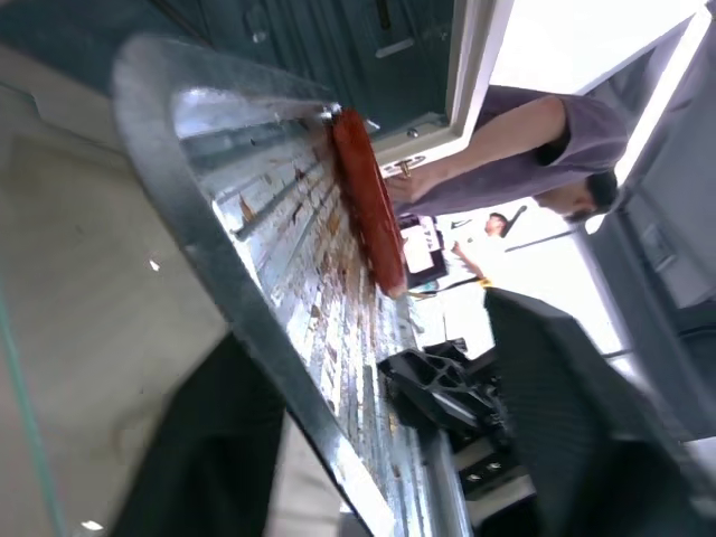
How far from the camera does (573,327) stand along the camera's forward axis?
7.6 cm

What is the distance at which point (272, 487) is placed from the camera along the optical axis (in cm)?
7.5

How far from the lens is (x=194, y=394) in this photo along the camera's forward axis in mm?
68

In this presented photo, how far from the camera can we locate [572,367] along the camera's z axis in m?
0.069

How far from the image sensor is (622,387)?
68mm

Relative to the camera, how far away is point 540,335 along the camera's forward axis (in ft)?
0.252

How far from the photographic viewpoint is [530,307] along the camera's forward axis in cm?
8.3
